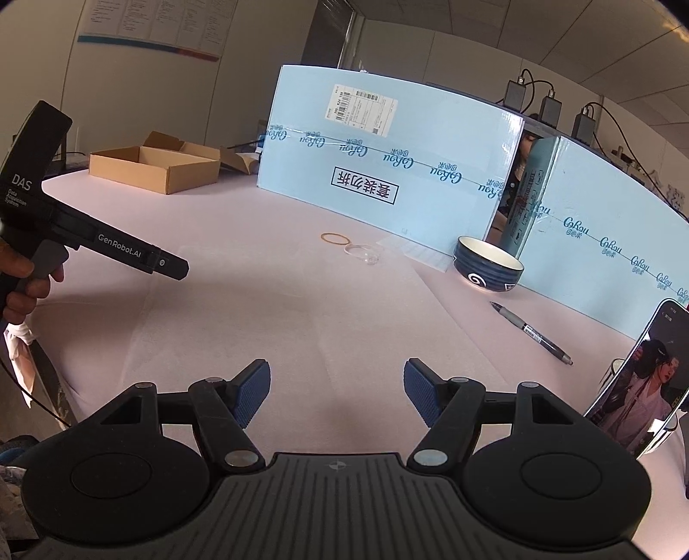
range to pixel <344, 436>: 18.2 cm
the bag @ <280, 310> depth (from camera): 28.2 cm
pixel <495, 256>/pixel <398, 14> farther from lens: Pixel <398, 14>
